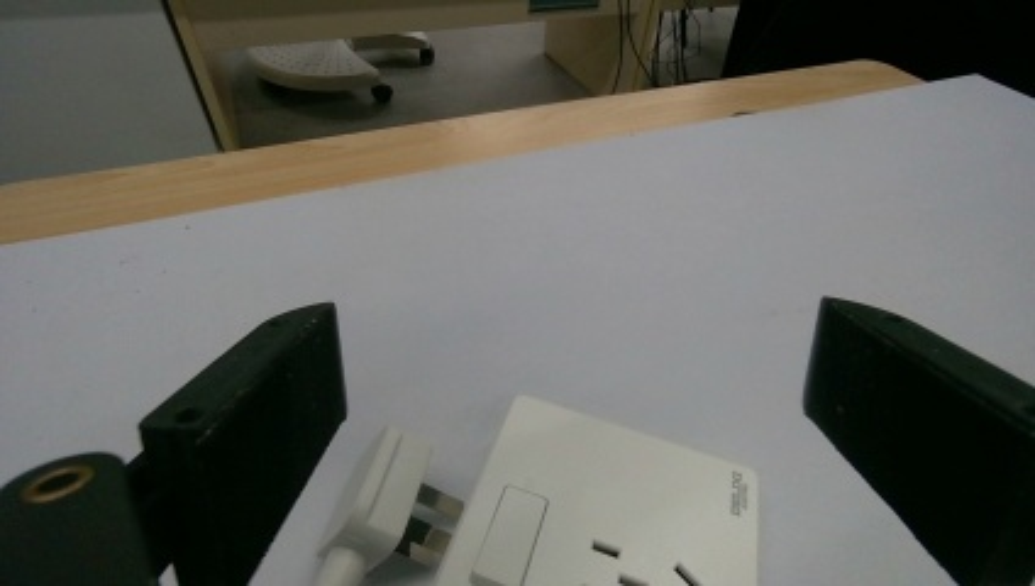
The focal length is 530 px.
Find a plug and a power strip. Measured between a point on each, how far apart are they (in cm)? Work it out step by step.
Plug: at (386, 499), depth ≈ 14.8 cm
Power strip: at (623, 513), depth ≈ 15.9 cm
Offset across the image ≈ 6.9 cm
Depth offset = 15.9 - 14.8 = 1.1 cm
Distance = sqrt(offset across the image^2 + depth offset^2) = sqrt(6.9^2 + 1.1^2) = 7.0 cm
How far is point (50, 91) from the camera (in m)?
1.014
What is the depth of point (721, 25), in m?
2.134
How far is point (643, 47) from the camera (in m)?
1.602
